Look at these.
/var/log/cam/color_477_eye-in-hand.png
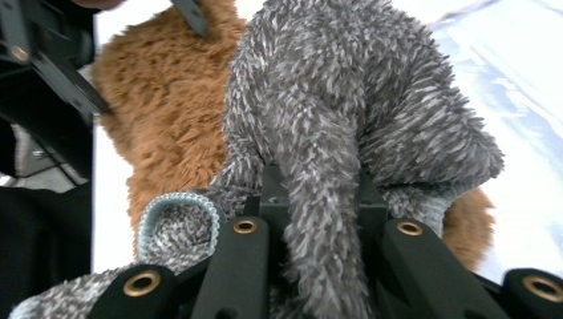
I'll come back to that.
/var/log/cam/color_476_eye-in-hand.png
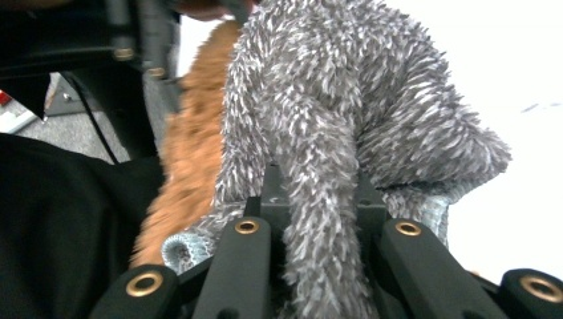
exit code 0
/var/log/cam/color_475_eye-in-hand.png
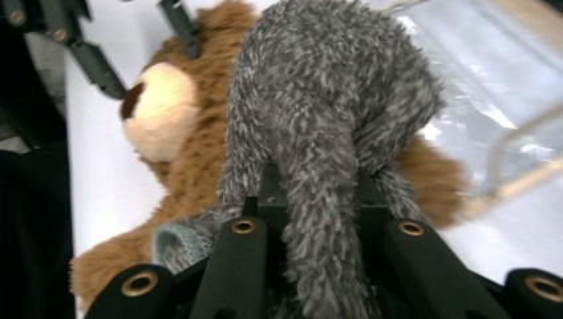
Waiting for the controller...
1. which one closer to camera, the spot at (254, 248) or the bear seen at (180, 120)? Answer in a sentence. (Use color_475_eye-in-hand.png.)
When the spot at (254, 248) and the bear seen at (180, 120) are compared by distance to the camera, the closer is the spot at (254, 248).
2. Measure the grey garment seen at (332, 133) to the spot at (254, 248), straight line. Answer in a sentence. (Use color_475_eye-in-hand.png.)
The actual distance between the grey garment seen at (332, 133) and the spot at (254, 248) is close to 38 mm.
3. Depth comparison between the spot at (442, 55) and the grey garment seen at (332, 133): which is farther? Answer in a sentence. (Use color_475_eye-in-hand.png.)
Between the grey garment seen at (332, 133) and the spot at (442, 55), the one that lies farther from the camera is the spot at (442, 55).
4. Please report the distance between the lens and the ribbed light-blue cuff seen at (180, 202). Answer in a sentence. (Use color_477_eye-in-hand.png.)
The ribbed light-blue cuff seen at (180, 202) sits 100 mm from the camera.
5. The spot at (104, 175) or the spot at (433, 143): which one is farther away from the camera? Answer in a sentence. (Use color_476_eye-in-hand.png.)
Of the spot at (104, 175) and the spot at (433, 143), the camera is farther from the spot at (104, 175).
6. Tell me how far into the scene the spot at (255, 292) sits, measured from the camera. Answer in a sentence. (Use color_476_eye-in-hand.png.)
The camera is separated from the spot at (255, 292) by 52 mm.
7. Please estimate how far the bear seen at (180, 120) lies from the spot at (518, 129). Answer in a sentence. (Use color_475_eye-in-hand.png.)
The distance from the bear seen at (180, 120) to the spot at (518, 129) is 285 mm.
